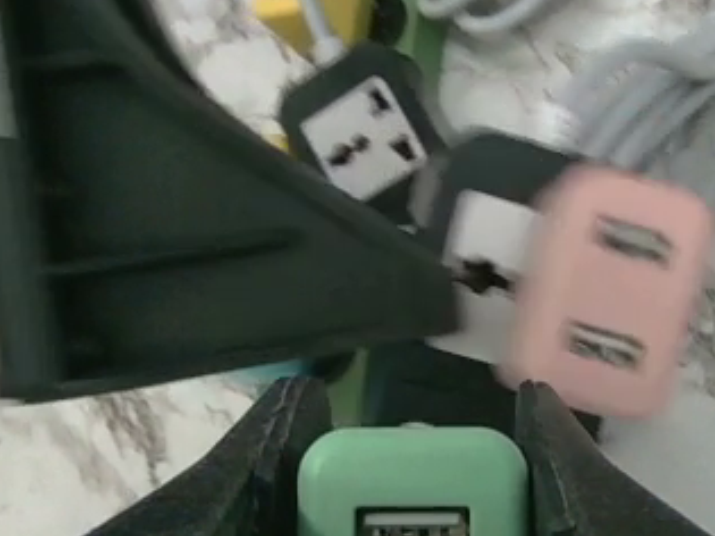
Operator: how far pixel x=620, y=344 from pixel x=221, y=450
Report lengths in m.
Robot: About 0.077 m, straight-line.
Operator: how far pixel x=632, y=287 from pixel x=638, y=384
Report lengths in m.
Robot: About 0.017 m, straight-line.
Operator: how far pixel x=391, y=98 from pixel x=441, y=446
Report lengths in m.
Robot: About 0.246 m, straight-line.
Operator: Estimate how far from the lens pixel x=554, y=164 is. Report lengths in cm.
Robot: Estimated at 20.6 cm.
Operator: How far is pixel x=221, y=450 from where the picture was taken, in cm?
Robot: I'd say 11.4 cm.
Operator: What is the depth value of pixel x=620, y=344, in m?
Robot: 0.162 m.
